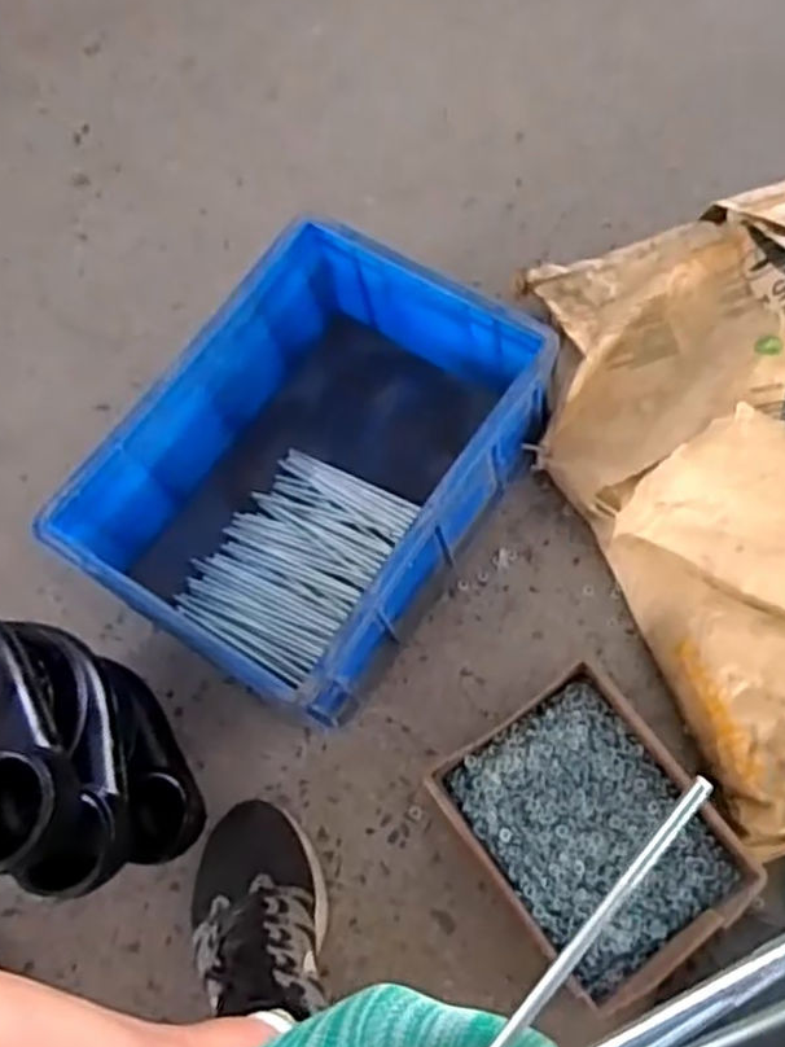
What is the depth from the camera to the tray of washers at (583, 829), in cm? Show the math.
Edge pixels: (506, 721), (688, 958)
Actual size across the view ≈ 25.9 cm
Size in pixels = √((688 − 506)² + (958 − 721)²) = 299 px
Focal length ≈ 870 px
Depth = focal length × actual size / size in pixels = 870 × 25.9 / 299 = 75.4 cm
